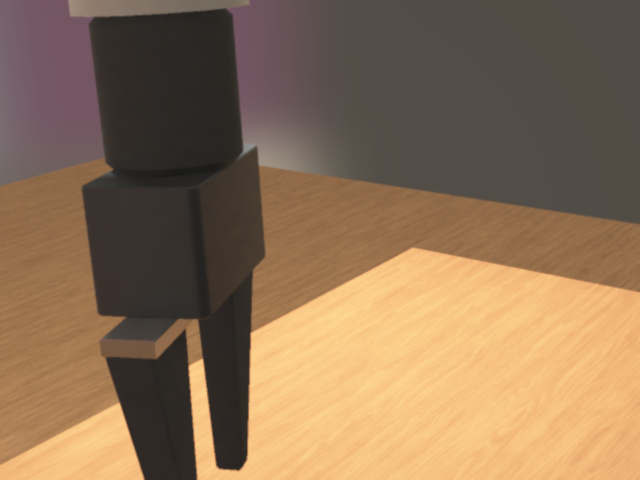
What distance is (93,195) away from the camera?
291mm

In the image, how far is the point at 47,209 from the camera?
514.5 centimetres

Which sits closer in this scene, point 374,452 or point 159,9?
point 159,9

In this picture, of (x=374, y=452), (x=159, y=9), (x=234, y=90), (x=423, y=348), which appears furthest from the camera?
(x=423, y=348)

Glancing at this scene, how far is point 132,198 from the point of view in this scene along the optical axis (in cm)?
28.9

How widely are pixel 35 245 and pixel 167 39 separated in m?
4.477

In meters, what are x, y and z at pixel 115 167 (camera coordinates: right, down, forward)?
(-0.065, -0.023, 0.303)

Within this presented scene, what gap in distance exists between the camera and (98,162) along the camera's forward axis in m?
6.129

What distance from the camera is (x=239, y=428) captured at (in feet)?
1.212

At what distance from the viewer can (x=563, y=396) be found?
1135 millimetres

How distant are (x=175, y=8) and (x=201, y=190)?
2.11 inches

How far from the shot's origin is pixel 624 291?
4.715 ft

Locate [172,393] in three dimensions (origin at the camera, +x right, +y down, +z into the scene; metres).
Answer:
(-0.046, 0.048, 0.299)

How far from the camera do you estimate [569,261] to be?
4.070 m

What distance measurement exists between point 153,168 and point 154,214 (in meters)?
0.016

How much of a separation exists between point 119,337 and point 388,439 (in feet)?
2.648

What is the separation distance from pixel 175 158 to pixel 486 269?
4.247 feet

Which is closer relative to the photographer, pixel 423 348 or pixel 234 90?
pixel 234 90

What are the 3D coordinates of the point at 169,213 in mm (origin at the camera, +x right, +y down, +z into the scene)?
(-45, -8, 287)

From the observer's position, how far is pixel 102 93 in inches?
11.75

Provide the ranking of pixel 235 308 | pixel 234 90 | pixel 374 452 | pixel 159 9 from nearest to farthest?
pixel 159 9 < pixel 234 90 < pixel 235 308 < pixel 374 452

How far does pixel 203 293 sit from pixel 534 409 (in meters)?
0.881

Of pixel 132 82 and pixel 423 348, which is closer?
pixel 132 82
